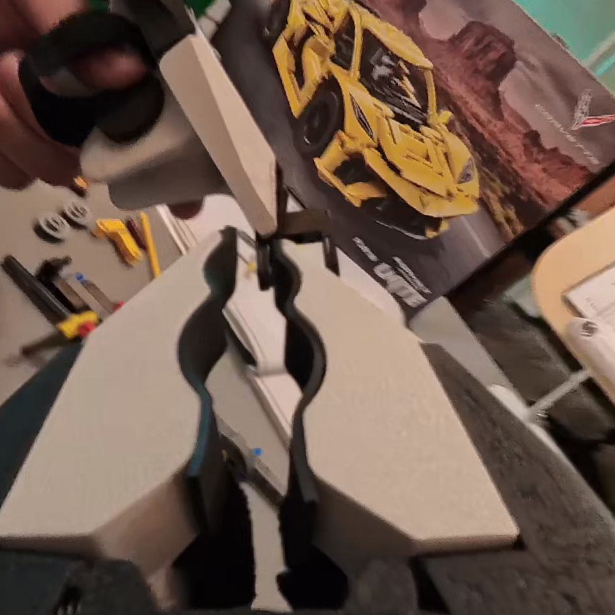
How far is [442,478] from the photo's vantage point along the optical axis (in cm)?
7.4

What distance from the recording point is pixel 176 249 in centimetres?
36.4

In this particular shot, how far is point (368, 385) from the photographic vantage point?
88mm

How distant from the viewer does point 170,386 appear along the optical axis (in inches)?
3.33

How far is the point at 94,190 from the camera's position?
0.340 m

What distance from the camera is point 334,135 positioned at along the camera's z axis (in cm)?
53.8

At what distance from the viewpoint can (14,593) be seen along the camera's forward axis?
56 mm

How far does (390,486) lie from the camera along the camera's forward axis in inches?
2.82

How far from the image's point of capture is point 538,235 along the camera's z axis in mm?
1542
